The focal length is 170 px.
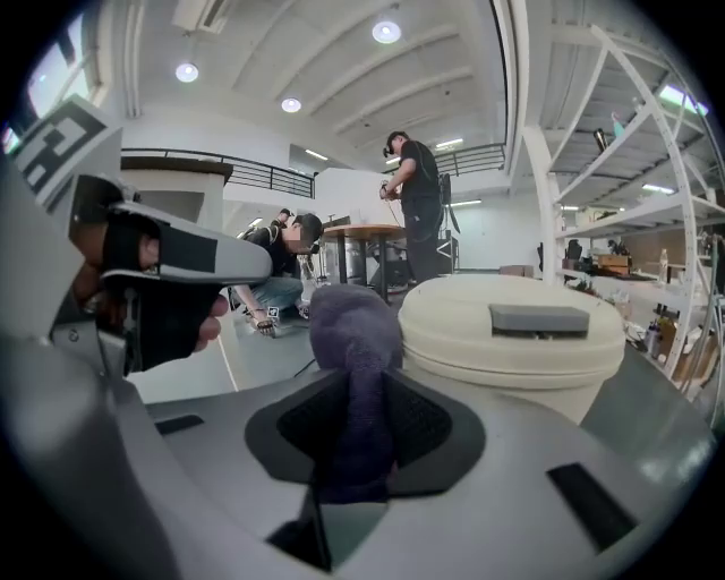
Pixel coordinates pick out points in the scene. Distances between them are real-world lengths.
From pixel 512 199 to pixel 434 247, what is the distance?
5038 mm

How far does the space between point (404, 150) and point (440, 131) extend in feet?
22.32

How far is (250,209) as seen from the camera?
454.3cm

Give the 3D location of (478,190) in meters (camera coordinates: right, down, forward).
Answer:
(3.162, -2.560, 3.822)

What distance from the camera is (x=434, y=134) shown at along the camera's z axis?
5.28 metres

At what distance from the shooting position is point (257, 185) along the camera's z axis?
423.8cm

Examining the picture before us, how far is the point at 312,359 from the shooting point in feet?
2.48

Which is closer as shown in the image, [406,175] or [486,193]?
[406,175]

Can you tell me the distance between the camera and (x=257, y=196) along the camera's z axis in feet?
13.97

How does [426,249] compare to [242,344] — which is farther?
[426,249]

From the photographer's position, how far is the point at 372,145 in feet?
20.65

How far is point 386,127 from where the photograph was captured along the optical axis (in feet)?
16.94

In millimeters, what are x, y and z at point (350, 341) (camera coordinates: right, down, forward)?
(-8, 37, 105)

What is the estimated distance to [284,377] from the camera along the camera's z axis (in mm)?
609

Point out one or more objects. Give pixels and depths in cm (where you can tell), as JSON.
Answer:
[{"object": "cloth", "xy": [355, 327], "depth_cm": 11.0}, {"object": "bin", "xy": [510, 340]}]

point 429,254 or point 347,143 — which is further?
point 347,143

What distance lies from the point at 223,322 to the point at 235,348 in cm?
9.8

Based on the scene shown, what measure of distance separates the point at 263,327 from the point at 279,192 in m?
5.29
